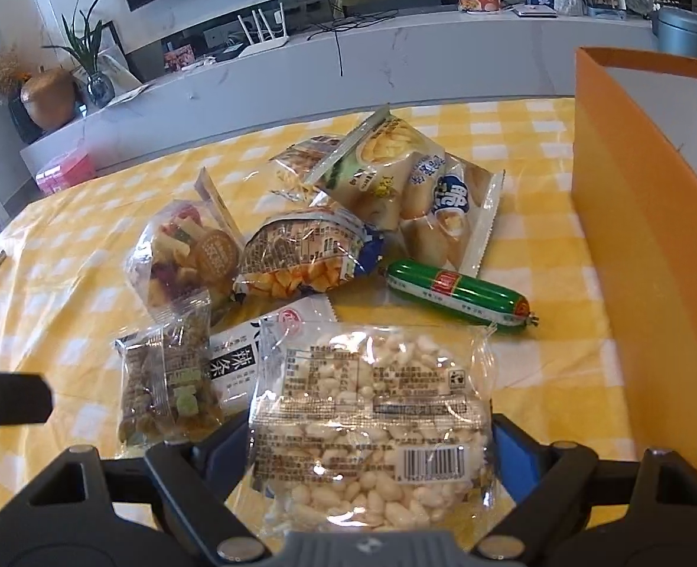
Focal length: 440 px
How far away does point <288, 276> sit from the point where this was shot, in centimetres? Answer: 26.8
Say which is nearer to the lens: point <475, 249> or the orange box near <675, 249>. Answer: orange box near <675, 249>
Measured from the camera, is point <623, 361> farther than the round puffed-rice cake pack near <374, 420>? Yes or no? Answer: Yes.
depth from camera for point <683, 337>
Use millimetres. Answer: 118
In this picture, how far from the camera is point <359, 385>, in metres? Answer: 0.129
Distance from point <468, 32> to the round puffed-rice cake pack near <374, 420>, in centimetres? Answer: 155.7
